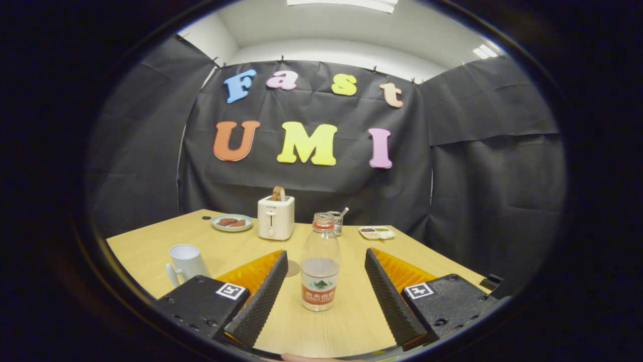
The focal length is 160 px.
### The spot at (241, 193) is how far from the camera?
88.5 centimeters

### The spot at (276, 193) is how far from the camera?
62.2 centimeters

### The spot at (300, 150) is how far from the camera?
93.5 centimeters

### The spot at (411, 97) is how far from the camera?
102.5 centimeters

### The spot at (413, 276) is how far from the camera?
8.5 centimeters

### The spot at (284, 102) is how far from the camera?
93.5 centimeters

